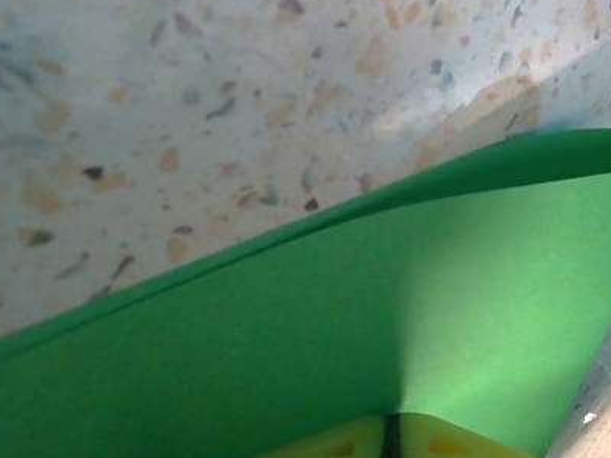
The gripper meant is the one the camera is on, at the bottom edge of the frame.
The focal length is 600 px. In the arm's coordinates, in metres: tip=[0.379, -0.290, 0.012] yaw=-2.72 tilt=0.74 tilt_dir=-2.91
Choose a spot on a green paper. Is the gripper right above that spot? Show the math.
Green paper: at (452, 293)
Where the gripper would land: (380, 436)
Error right in the image ≈ 0.010 m
Error up in the image ≈ 0.026 m
Image right, in the arm's axes = (cos(yaw), sin(yaw)) = (cos(-2.72), sin(-2.72)) = (-0.912, -0.409)
Image up, in the arm's axes = (-sin(yaw), cos(yaw)) = (0.409, -0.912)
Move = error right * image right + error up * image up = 0.010 * (-0.912, -0.409) + 0.026 * (0.409, -0.912) = (0.002, -0.028) m
New position = tip + move = (0.379, -0.290) + (0.002, -0.028) = (0.381, -0.318) m
Length of the move = sqrt(0.002^2 + (-0.028)^2) = 0.028 m
Lined up (within 0.02 m)? 0.028 >= 0.02, so no
